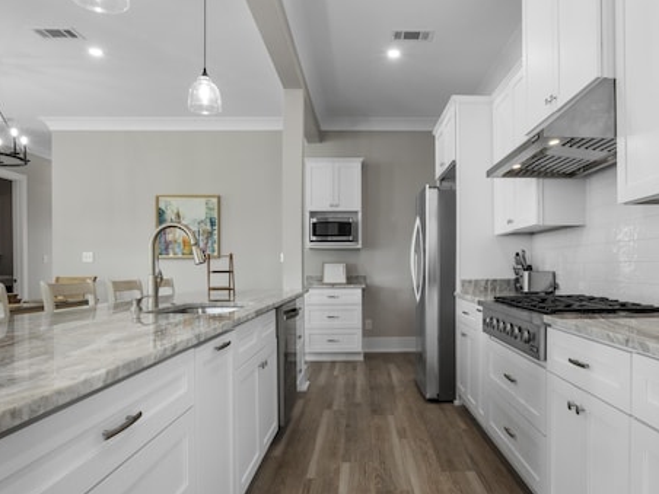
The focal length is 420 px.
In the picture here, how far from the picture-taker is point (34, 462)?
27.4 inches

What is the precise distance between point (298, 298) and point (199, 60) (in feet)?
7.80

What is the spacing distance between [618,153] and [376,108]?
3685mm

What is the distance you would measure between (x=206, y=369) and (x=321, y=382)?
257cm

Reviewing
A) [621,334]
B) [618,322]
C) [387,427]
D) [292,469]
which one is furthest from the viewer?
[387,427]

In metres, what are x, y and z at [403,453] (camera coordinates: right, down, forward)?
(0.42, 1.17, 2.30)

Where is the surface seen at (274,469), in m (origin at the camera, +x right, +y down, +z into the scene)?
(-0.27, 1.16, 2.18)

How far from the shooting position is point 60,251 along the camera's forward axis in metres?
5.75

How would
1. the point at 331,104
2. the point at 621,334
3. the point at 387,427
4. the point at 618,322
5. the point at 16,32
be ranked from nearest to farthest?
the point at 621,334 < the point at 618,322 < the point at 387,427 < the point at 16,32 < the point at 331,104

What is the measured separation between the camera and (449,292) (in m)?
3.18

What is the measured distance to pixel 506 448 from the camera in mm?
2035

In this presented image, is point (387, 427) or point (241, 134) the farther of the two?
point (241, 134)

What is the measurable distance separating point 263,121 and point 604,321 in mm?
4846

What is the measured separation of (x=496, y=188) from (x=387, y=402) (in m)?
1.84

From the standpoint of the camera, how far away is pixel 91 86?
478 centimetres

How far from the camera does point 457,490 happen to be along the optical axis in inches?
73.9

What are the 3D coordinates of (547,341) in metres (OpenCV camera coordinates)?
(0.87, 0.38, 1.57)

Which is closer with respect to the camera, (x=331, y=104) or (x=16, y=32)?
(x=16, y=32)

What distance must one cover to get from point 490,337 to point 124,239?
4862mm

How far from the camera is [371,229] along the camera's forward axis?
5.25 m

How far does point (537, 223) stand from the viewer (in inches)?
93.8

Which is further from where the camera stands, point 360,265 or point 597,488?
point 360,265

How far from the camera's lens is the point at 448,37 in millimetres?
3449
